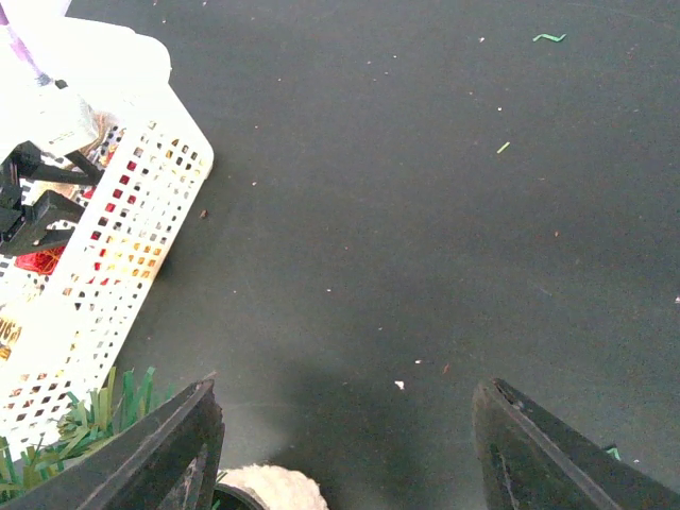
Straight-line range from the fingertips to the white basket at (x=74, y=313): 26 cm.
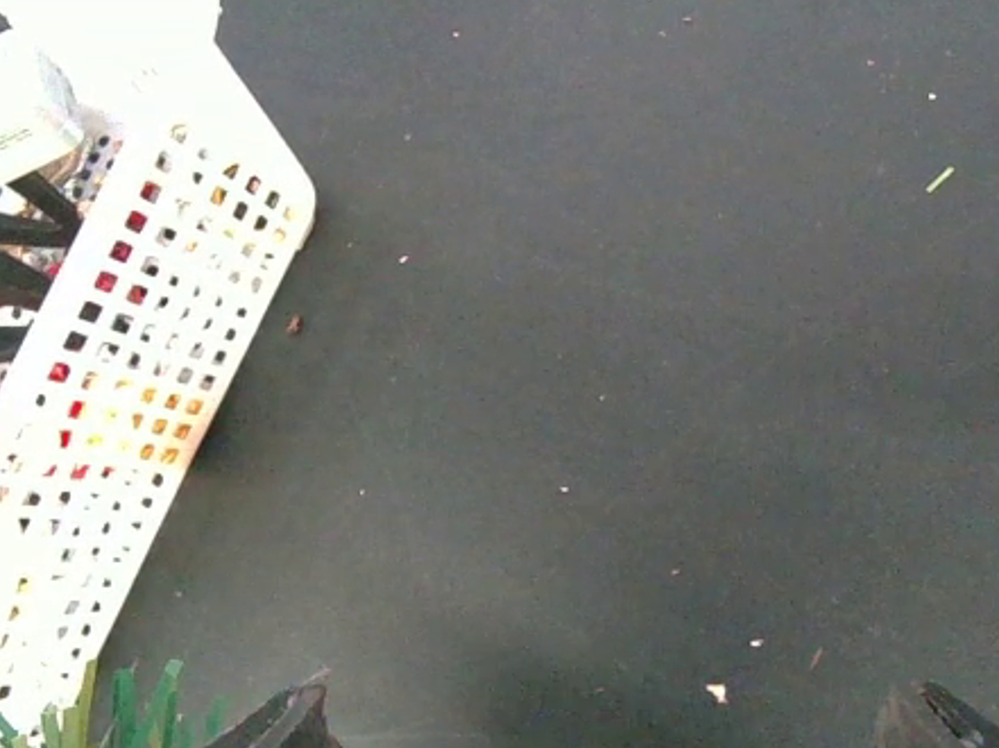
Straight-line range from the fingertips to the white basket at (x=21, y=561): 27 cm.
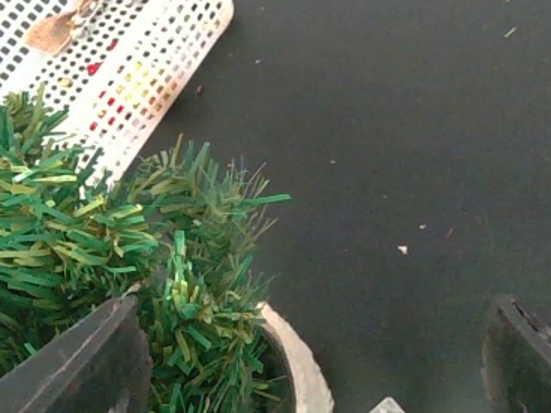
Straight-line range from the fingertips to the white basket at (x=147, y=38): 34 cm.
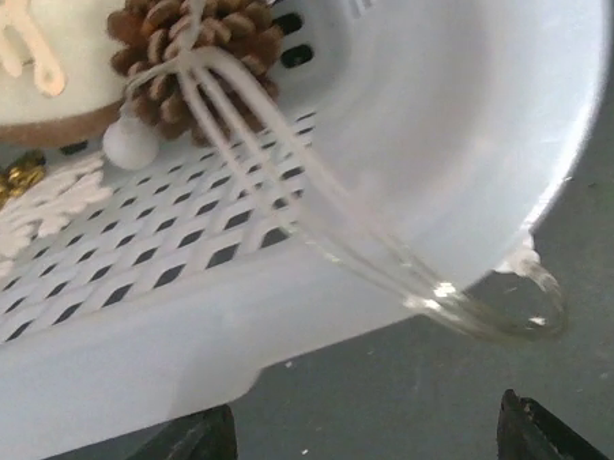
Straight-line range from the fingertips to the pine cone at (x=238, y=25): 9 cm.
